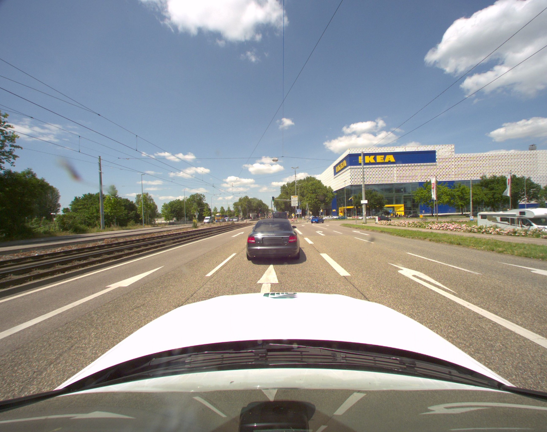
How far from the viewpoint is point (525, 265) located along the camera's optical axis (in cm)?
582

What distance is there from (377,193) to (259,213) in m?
51.3

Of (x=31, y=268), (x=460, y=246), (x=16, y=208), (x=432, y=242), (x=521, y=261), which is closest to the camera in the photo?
(x=521, y=261)

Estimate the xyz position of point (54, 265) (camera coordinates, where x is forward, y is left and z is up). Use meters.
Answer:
(7.67, 8.35, -1.89)

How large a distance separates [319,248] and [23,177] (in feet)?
107

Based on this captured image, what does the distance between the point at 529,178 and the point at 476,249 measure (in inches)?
4423

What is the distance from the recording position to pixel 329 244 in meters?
10.5

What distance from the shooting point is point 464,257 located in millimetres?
7033

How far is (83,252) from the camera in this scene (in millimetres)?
10451

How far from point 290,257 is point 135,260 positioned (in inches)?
223

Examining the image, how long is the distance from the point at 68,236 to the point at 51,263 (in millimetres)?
24890

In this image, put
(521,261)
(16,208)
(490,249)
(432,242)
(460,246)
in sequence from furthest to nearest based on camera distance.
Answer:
(16,208), (432,242), (460,246), (490,249), (521,261)

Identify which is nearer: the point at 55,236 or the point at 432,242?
the point at 432,242

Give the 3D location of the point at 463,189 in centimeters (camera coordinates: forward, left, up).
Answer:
(7658, -6949, 939)

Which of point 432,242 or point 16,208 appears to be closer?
point 432,242

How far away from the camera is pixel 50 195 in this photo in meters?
25.5

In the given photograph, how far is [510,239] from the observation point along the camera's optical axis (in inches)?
393

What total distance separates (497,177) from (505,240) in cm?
10019

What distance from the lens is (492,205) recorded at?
255ft

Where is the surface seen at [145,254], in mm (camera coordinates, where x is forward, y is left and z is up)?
(8423, 5418, -1601)

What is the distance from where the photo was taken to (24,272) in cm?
681

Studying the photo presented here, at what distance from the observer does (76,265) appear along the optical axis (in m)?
7.01

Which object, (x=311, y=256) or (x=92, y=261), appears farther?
(x=92, y=261)
